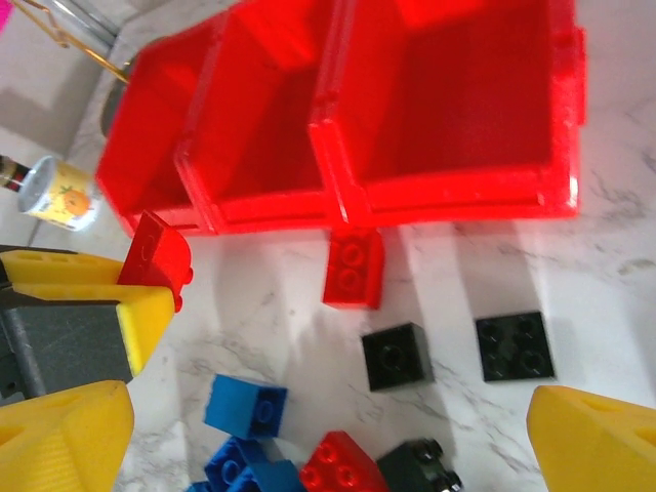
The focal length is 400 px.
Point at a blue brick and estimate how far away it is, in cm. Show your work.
Location: (244, 409)
Opposite edges: (209, 401), (281, 416)
Apparent size = sqrt((281 - 209)^2 + (416 - 401)^2) = 74 px
True size: about 4.7 cm
Depth = focal length * true size / apparent size = 400 * 4.7 / 74 = 25.4 cm
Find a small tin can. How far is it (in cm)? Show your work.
Location: (57, 194)
Opposite edges: (23, 179), (98, 207)
Apparent size = sqrt((98 - 23)^2 + (207 - 179)^2) = 80 px
True size: about 9.5 cm
Depth = focal length * true size / apparent size = 400 * 9.5 / 80 = 47.5 cm
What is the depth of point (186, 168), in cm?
28.9
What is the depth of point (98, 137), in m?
0.570
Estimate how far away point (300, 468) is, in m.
0.247
